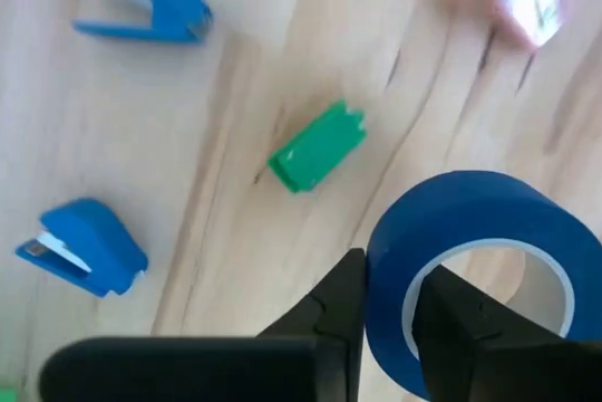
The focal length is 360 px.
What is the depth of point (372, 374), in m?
0.181
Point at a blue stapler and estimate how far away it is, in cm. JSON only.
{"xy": [86, 249], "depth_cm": 13.0}
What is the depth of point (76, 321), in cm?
15.0
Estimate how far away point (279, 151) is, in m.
0.134
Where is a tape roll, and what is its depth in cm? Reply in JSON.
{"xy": [469, 210], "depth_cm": 8.3}
